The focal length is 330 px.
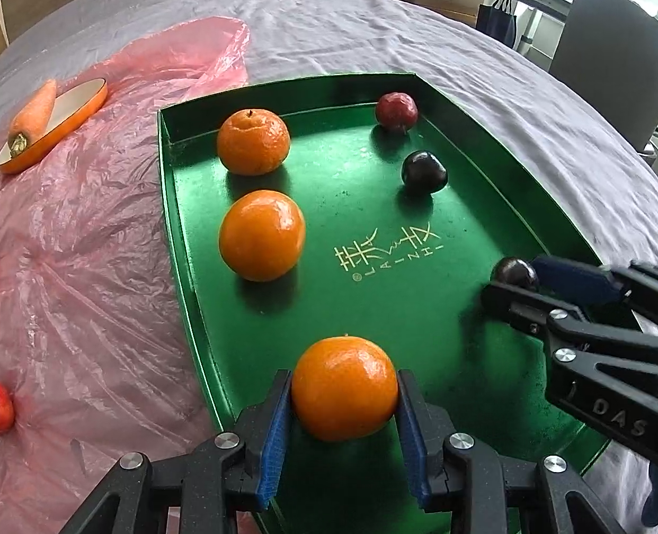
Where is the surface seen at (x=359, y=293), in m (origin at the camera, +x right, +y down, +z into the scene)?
(0.015, 0.013, 0.157)

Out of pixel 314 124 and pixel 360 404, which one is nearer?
pixel 360 404

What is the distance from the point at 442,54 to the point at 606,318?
410 mm

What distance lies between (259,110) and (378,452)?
193 mm

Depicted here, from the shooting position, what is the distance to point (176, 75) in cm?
27.3

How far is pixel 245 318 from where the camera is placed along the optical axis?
14.5cm

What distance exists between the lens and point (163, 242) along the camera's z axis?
16.5 centimetres

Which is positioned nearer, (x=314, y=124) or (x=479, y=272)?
(x=479, y=272)

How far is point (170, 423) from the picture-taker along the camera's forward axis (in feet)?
0.377

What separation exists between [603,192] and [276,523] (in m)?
0.356

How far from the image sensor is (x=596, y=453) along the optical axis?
8.9 cm

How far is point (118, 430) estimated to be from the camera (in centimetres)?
10.8

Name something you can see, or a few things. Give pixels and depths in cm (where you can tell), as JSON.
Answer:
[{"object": "pink plastic sheet", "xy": [75, 265], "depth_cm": 15.0}, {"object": "green tray", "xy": [192, 276]}, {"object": "carrot", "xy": [34, 115]}, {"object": "orange dish", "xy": [75, 120]}, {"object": "red plum", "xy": [397, 111], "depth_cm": 22.0}]

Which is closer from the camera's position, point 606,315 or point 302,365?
point 302,365

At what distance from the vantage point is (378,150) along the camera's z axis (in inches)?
8.81

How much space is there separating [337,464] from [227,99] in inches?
9.38

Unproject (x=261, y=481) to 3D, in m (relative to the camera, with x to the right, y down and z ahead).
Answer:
(-0.017, 0.051, 0.065)

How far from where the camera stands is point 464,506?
0.167ft
